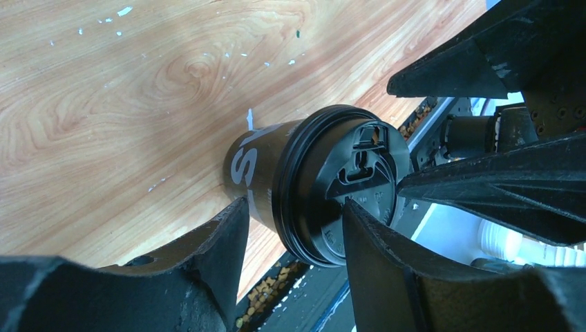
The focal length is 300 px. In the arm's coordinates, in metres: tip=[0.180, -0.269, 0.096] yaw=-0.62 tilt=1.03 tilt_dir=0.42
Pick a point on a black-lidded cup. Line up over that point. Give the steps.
Black-lidded cup: pixel (302, 164)
Going straight down, the gripper lands at: (295, 203)
Gap right in the picture ≈ -0.003 m
Gap up in the picture ≈ 0.020 m
Picture right, in the arm's axes = (cos(yaw), sin(yaw)) = (cos(-0.62), sin(-0.62)) = (0.814, -0.581)
Picture up, in the arm's axes = (-sin(yaw), cos(yaw)) = (0.581, 0.814)
Move = gap right × picture right + gap up × picture up = -0.003 × (0.814, -0.581) + 0.020 × (0.581, 0.814) = (0.009, 0.018) m
Goal = tip + move = (0.180, -0.269) + (0.009, 0.018) = (0.189, -0.251) m
Distance to move = √(0.009² + 0.018²) = 0.02012 m
Lined up before the move (within 0.02 m)? 0.02012 ≥ 0.02, so no
